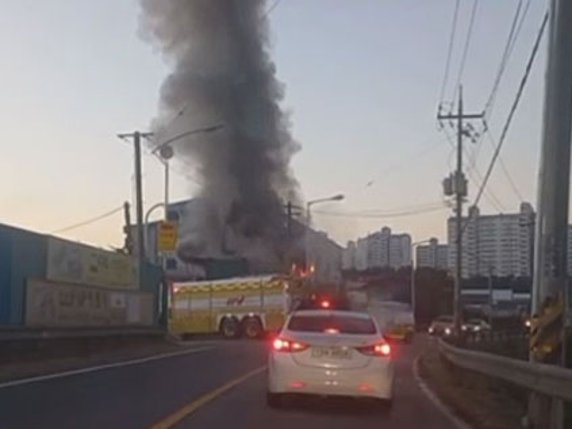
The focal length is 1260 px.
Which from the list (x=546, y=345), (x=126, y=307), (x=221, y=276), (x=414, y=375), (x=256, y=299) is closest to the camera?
(x=546, y=345)

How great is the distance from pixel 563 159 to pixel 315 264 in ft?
200

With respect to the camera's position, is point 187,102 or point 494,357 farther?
point 187,102

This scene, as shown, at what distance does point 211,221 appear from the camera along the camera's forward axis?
69207 millimetres

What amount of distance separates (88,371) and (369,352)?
1127 cm

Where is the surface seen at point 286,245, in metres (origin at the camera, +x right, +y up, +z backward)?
(0.00, -1.85, -75.26)

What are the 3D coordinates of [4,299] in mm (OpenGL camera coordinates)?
(-6958, -2108, -31372)

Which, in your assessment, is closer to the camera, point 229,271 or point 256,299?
point 256,299

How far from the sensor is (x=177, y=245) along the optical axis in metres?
71.0

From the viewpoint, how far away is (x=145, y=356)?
1435 inches

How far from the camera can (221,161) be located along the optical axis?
65515mm

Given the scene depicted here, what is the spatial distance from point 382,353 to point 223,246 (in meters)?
53.4

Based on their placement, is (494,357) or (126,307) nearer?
(494,357)

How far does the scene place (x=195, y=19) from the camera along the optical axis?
199 feet

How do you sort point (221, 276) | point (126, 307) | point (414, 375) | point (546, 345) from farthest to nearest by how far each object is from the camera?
point (221, 276)
point (126, 307)
point (414, 375)
point (546, 345)

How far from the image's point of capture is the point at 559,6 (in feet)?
52.0

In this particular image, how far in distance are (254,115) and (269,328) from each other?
42.0 ft

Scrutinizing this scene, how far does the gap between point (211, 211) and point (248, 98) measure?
779cm

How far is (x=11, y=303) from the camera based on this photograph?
31840 mm

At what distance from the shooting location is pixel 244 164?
217 ft

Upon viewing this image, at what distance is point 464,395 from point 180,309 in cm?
4229

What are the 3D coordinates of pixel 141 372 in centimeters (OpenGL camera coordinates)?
(-310, -339, -2708)

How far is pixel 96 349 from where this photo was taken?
39.0 m
